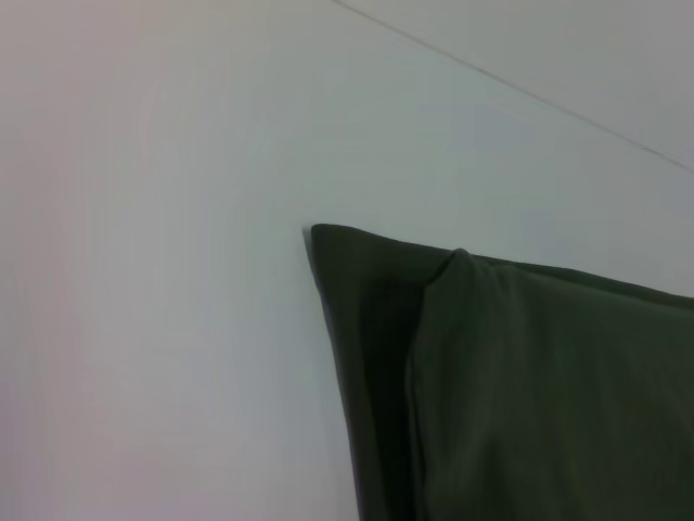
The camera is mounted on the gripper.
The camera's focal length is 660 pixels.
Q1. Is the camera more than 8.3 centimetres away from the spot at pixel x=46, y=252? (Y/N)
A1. Y

